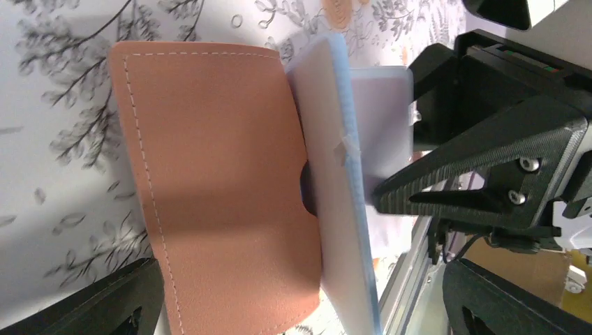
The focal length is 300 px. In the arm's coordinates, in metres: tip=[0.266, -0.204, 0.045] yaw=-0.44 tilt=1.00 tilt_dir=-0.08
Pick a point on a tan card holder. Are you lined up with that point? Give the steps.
Tan card holder: pixel (208, 114)
Going straight down, the gripper lands at: (252, 259)
Error right in the picture ≈ -0.011 m
Error up in the picture ≈ 0.051 m
Picture right, in the arm's axes = (cos(yaw), sin(yaw)) = (cos(-0.44), sin(-0.44)) = (0.905, -0.426)
Picture up, in the arm's axes = (-sin(yaw), cos(yaw)) = (0.426, 0.905)
Move = error right × picture right + error up × picture up = -0.011 × (0.905, -0.426) + 0.051 × (0.426, 0.905) = (0.012, 0.051) m
Goal = tip + move = (0.266, -0.204) + (0.012, 0.051) = (0.278, -0.153) m
Length of the move = √(0.012² + 0.051²) = 0.052 m
Lined up (within 0.02 m)? 0.052 ≥ 0.02, so no
